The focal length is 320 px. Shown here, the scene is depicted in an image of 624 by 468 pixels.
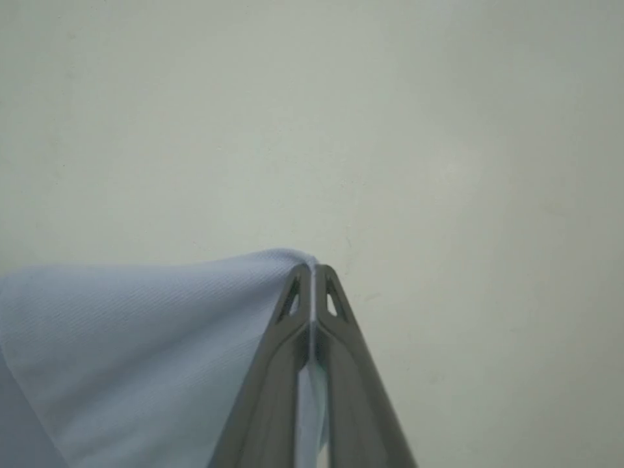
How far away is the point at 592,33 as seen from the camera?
0.929 feet

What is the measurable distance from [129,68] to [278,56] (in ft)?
0.356

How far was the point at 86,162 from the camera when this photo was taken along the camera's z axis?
238 millimetres

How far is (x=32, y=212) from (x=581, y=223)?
461 mm

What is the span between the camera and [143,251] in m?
0.254

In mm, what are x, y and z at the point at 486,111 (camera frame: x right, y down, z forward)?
(142, -100, 257)

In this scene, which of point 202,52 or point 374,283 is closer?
point 202,52

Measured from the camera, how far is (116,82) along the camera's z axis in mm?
230

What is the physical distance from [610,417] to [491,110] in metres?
0.353

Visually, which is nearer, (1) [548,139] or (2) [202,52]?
(2) [202,52]

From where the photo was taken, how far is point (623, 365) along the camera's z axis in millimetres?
314

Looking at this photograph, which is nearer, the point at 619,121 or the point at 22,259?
the point at 22,259

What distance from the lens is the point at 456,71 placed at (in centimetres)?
24.9

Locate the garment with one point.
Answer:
(147,338)

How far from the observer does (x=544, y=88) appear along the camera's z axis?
266mm

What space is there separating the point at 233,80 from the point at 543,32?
0.873ft

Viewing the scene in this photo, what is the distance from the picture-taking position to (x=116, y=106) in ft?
0.764

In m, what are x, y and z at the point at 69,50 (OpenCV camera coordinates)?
(-0.173, -0.131, 0.222)
